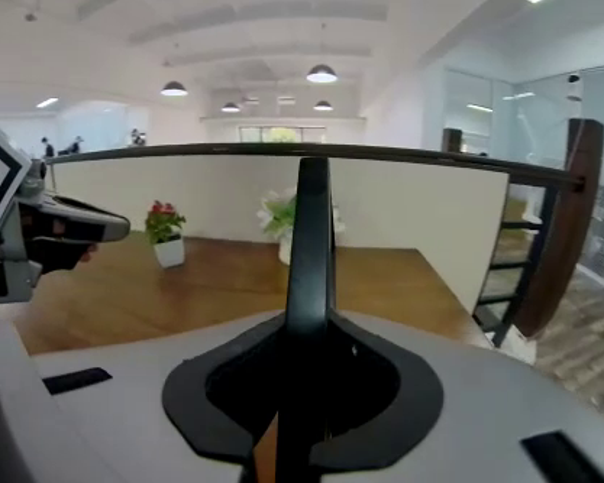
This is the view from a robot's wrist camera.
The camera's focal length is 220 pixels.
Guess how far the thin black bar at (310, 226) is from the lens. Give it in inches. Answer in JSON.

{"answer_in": 4.1}

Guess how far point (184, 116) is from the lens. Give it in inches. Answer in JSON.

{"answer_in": 171.2}

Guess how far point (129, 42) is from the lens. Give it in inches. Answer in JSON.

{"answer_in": 102.9}

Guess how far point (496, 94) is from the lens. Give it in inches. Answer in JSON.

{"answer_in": 87.9}

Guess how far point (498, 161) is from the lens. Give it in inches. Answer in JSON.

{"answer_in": 20.1}

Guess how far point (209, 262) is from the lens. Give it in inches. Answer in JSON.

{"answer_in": 21.0}

